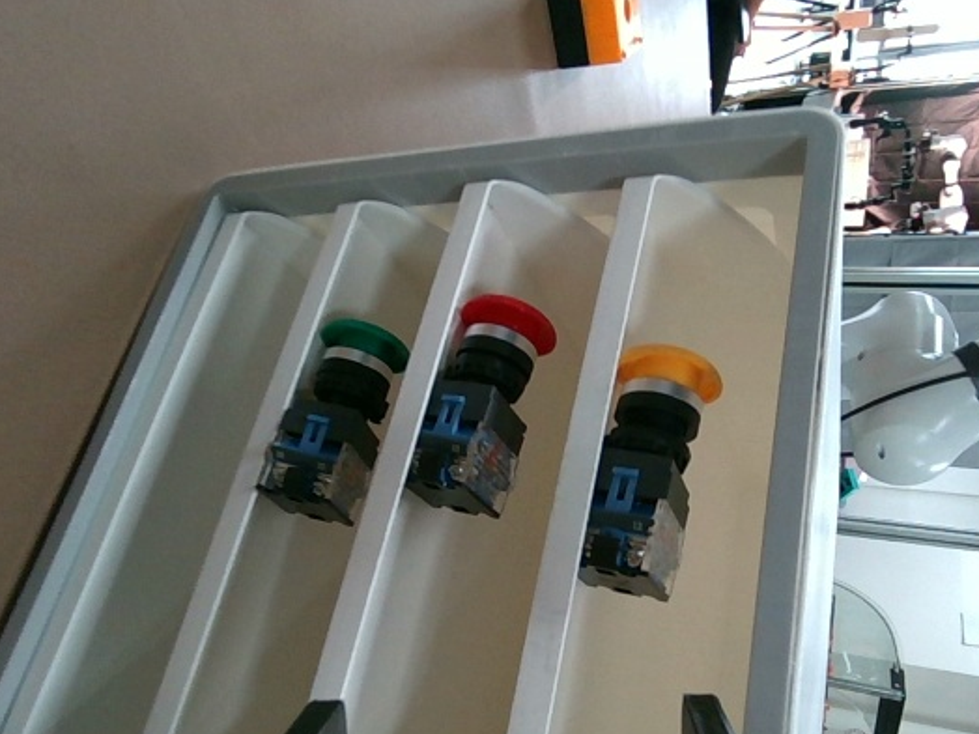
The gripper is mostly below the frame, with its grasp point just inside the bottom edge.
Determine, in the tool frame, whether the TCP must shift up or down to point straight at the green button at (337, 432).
up
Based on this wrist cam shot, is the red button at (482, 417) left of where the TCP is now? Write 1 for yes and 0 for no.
1
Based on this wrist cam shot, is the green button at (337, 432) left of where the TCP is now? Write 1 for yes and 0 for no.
1
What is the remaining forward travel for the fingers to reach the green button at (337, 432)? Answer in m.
0.115 meters
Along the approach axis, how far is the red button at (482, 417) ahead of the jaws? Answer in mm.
90 millimeters
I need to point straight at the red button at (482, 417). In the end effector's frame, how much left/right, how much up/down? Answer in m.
0.017 meters left, 0.067 meters up
